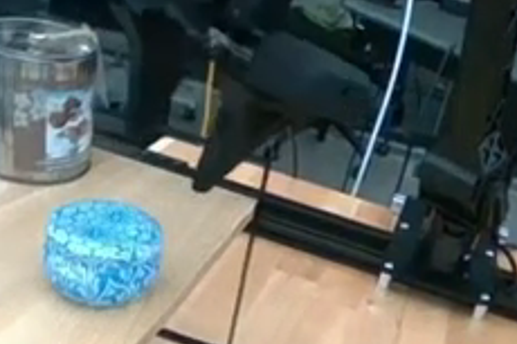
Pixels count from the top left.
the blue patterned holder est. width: 6.1 cm.
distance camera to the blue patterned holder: 39.0 cm.
